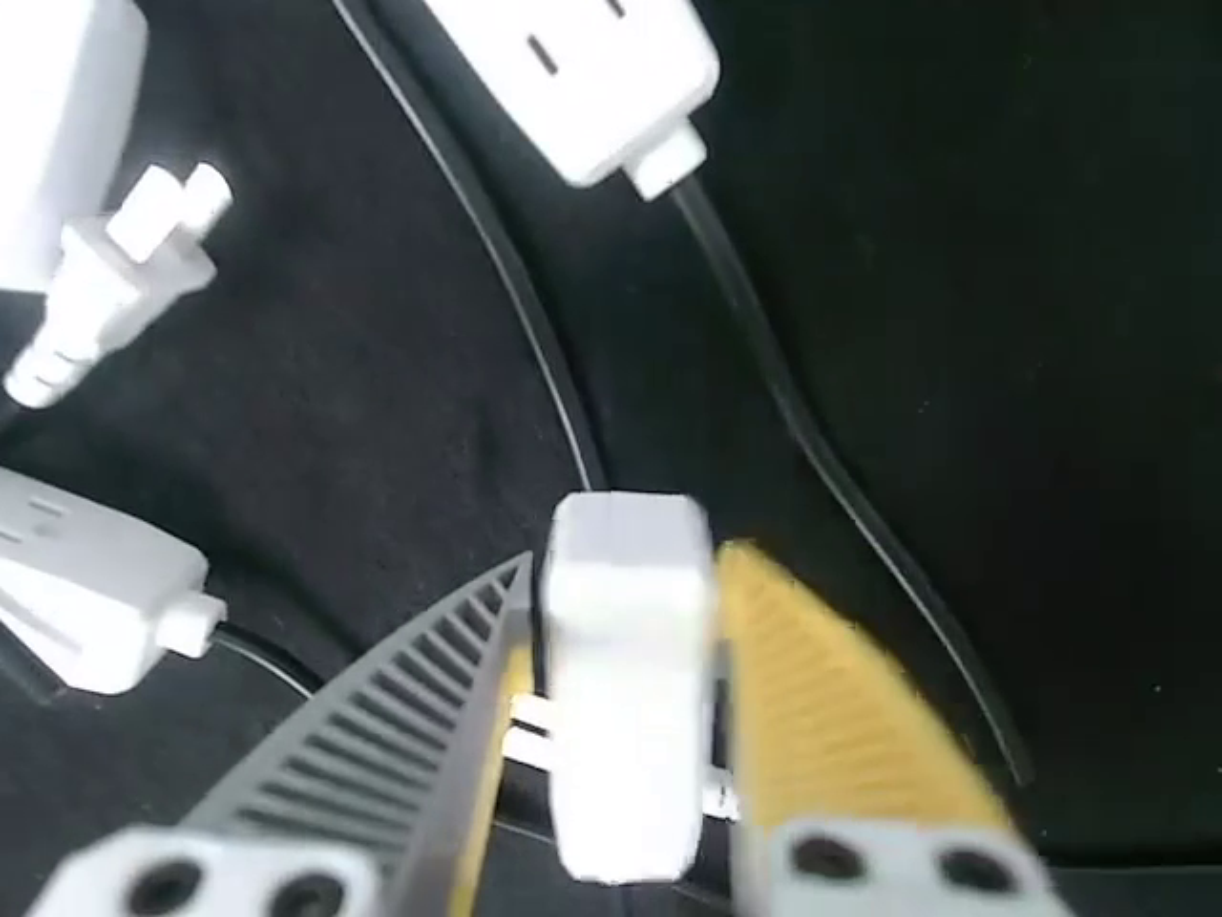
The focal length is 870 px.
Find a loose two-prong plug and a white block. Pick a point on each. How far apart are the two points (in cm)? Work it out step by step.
Loose two-prong plug: pixel (119, 264), depth: about 13.5 cm
White block: pixel (621, 736), depth: about 12.2 cm
Gap in the image plane: about 10.3 cm
Depth gap = 13.5 - 12.2 = 1.3 cm
Straight-line distance = sqrt(gap in the image plane^2 + depth gap^2) = sqrt(10.3^2 + 1.3^2) = 10.4 cm
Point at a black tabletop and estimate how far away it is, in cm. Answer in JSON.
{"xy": [993, 287], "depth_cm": 14.8}
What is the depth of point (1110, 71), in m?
0.138
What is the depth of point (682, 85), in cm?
12.7
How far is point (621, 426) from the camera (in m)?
0.158
